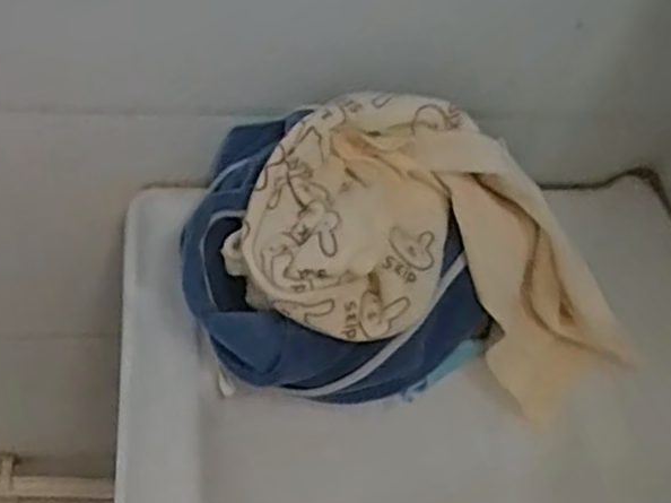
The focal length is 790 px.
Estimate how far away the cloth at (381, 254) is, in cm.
56.8
